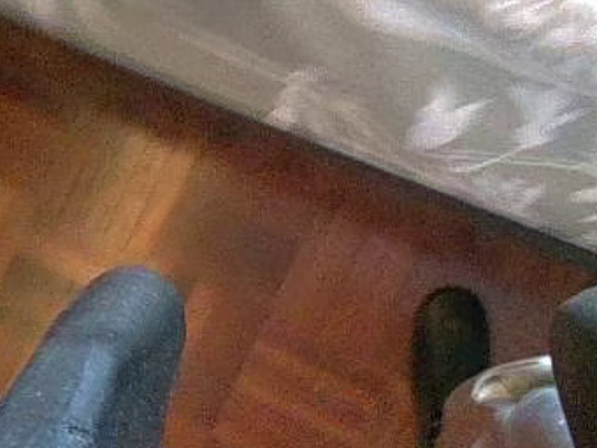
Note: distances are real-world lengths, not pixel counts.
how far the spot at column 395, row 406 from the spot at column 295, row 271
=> I'd say 15.8 cm.
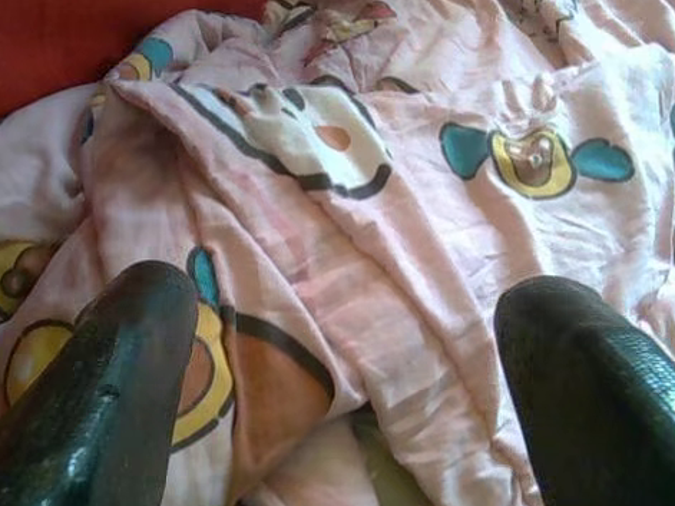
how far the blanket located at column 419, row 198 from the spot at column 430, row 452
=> I'd say 16.1 cm.
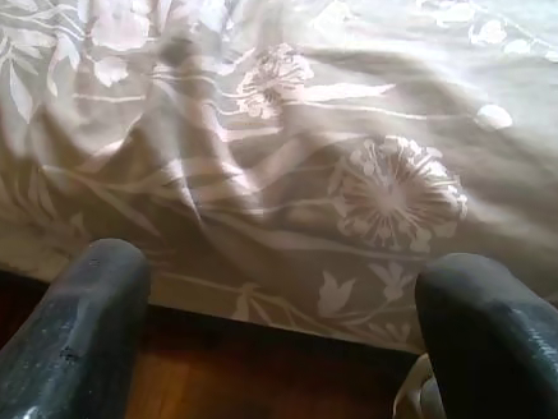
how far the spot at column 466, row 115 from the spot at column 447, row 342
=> I'd say 28.2 cm.
